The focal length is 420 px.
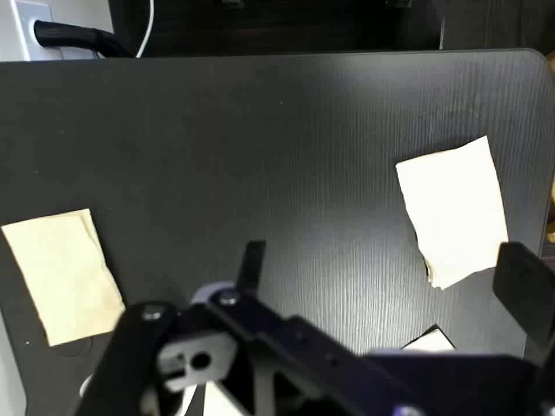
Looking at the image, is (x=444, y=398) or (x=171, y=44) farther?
(x=171, y=44)

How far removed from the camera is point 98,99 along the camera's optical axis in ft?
1.562

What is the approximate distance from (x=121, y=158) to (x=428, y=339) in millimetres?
452

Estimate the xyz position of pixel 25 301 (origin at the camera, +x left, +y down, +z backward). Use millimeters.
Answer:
(323, 121, -563)

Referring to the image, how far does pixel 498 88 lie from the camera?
1.479 ft

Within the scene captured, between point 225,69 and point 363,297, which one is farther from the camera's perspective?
point 363,297

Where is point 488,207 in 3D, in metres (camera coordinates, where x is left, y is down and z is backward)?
(-0.251, -0.001, -0.493)

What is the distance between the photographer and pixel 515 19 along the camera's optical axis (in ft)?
4.025

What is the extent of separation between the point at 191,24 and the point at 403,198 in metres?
1.040

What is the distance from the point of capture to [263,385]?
0.320 ft

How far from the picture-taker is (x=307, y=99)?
464 millimetres

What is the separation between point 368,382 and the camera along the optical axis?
0.075 m

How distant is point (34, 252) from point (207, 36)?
95.7 cm

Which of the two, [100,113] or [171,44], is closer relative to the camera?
[100,113]

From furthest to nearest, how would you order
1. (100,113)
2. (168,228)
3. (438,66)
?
(168,228)
(100,113)
(438,66)

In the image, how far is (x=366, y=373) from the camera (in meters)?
0.078

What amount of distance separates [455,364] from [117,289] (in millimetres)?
522

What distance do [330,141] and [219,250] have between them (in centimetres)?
19.0

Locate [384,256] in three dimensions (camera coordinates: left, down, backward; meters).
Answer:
(-0.134, 0.061, -0.523)

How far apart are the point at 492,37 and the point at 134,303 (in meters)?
1.251

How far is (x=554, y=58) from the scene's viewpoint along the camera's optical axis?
1.205 meters

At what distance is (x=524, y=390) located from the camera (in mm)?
81

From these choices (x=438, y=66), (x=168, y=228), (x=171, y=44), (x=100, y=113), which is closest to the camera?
(x=438, y=66)
